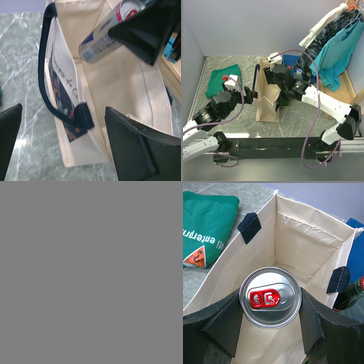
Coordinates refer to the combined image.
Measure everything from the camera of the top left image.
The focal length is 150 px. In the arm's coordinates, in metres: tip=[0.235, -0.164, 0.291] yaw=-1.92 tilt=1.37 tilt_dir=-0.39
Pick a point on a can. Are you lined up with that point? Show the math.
Can: at (105, 34)
Going straight down, the gripper lands at: (45, 146)
Gap right in the image: about 0.061 m
Gap up in the image: about 0.127 m
Image right, in the arm's axes = (cos(yaw), sin(yaw)) = (cos(-1.92), sin(-1.92)) = (-0.342, -0.940)
Image up, in the arm's axes = (-sin(yaw), cos(yaw)) = (0.940, -0.342)
Move = gap right * image right + gap up * image up = 0.061 * (-0.342, -0.940) + 0.127 * (0.940, -0.342) = (0.099, -0.101) m
Target = tip + move = (0.235, -0.164) + (0.099, -0.101) = (0.334, -0.265) m
Length of the move = sqrt(0.099^2 + (-0.101)^2) = 0.141 m
Lined up (within 0.02 m)? 0.141 >= 0.02, so no
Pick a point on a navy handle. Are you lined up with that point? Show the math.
Navy handle: at (42, 71)
Going straight down, the gripper lands at: (45, 146)
Gap right in the image: about -0.028 m
Gap up in the image: about 0.140 m
Image right, in the arm's axes = (cos(yaw), sin(yaw)) = (cos(-1.92), sin(-1.92)) = (-0.342, -0.940)
Image up, in the arm's axes = (-sin(yaw), cos(yaw)) = (0.940, -0.342)
Move = gap right * image right + gap up * image up = -0.028 * (-0.342, -0.940) + 0.140 * (0.940, -0.342) = (0.141, -0.022) m
Target = tip + move = (0.235, -0.164) + (0.141, -0.022) = (0.376, -0.186) m
Length of the move = sqrt(0.141^2 + (-0.022)^2) = 0.143 m
Lined up (within 0.02 m)? 0.143 >= 0.02, so no
